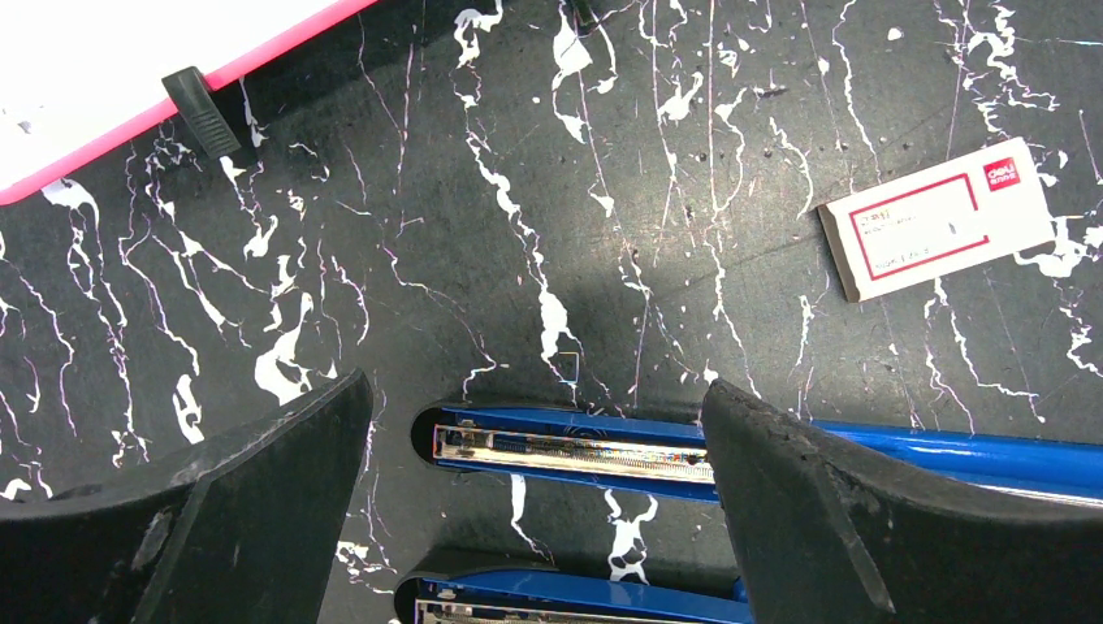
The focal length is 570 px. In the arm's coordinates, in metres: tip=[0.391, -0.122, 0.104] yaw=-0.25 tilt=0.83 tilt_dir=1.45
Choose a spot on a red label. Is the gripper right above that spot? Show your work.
Red label: at (1000, 174)
Spot straight below the gripper: (563, 349)
Gap right in the image ≈ 0.157 m
Gap up in the image ≈ 0.066 m
Image right, in the arm's axes = (cos(yaw), sin(yaw)) = (cos(-0.25), sin(-0.25)) = (0.969, -0.247)
Image up, in the arm's axes = (-sin(yaw), cos(yaw)) = (0.247, 0.969)
Move = gap right · image right + gap up · image up = 0.157 · (0.969, -0.247) + 0.066 · (0.247, 0.969) = (0.168, 0.025) m
New position = tip + move = (0.391, -0.122) + (0.168, 0.025) = (0.559, -0.097) m
Distance to move = √(0.168² + 0.025²) = 0.170 m
Lined up (within 0.02 m)? 0.170 ≥ 0.02, so no
